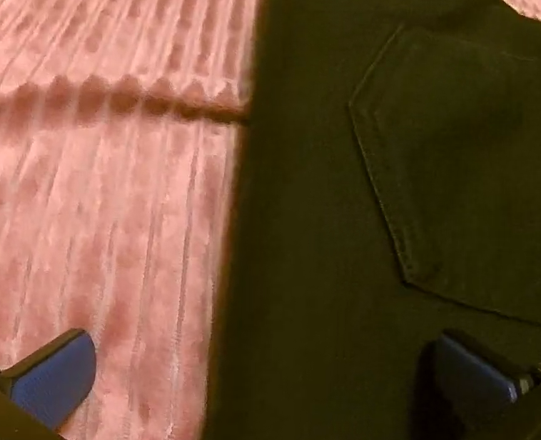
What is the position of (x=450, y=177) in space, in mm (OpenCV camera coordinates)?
(65, -15, 186)

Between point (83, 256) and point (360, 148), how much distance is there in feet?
0.327

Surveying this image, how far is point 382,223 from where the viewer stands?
16.9 centimetres

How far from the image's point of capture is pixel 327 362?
5.65 inches

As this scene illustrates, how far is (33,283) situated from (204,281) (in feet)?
0.182

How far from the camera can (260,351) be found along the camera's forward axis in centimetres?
14.4

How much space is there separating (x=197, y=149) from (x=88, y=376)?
10.4 cm

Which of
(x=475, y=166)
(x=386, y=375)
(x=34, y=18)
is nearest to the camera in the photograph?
(x=386, y=375)

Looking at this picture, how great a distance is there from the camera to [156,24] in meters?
0.246

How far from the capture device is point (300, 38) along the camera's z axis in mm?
216

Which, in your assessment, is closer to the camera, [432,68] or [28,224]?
[28,224]

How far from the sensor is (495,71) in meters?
0.215

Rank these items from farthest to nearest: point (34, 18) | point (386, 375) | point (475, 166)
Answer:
point (34, 18)
point (475, 166)
point (386, 375)

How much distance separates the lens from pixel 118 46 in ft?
0.753

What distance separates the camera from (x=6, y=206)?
0.168 m

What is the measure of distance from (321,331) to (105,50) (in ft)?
0.522

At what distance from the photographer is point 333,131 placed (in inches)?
7.33

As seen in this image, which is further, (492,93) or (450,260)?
(492,93)

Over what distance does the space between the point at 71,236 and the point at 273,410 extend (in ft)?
0.286

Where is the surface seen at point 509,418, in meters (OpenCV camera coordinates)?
(0.039, 0.033, 0.078)

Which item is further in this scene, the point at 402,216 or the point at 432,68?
the point at 432,68

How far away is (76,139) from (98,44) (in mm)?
59

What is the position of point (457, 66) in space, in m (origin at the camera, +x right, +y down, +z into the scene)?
(0.079, -0.064, 0.211)
